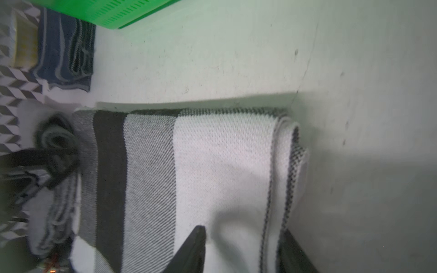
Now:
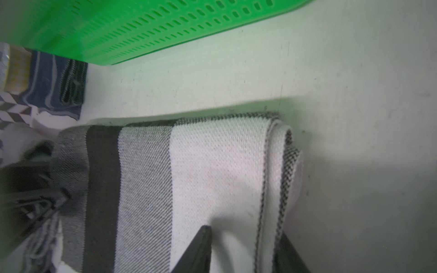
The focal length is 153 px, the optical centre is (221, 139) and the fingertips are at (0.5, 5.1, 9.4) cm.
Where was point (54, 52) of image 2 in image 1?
[59, 10]
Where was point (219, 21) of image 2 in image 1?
out of view
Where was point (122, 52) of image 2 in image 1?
[128, 7]
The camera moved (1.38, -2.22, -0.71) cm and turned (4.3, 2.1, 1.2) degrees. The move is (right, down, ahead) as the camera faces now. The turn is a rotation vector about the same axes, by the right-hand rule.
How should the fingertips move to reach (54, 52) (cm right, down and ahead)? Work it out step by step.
In image 1: (59, 10)
Lens distortion: small
Without the rotation = (59, 10) rotated by (-4.3, -2.1, -1.2) degrees = (54, 27)
Disparity in y = 27 - 52 = -25 px
Pixels from centre = 27 - 139 = -112 px
Depth = (focal length * move down - pixels from centre * move ahead) / disparity = (153 * (-2.22) - (-112) * (-0.71)) / (-25) = (-339.66 - 79.52) / (-25) = -419.18 / (-25) = 16.8 cm
Right of the camera ≈ -18.5 cm
Down from the camera ≈ -8.8 cm
Offset = (right, down, depth) - fingertips = (-18.5, -8.8, 16.8) - (0.5, 5.1, 9.4) = (-19.0, -13.9, 7.4) cm
Would closing now pinch that exact spot? no
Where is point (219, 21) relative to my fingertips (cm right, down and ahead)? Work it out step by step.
In image 1: out of view, so can't triangulate
Depth by eye ≈ 11.1 cm
Right of the camera ≈ -0.2 cm
Down from the camera ≈ -8.0 cm
Offset = (right, down, depth) - fingertips = (-0.2, -8.0, 11.1) - (0.5, 5.1, 9.4) = (-0.7, -13.1, 1.7) cm
Would closing now pinch that exact spot? no
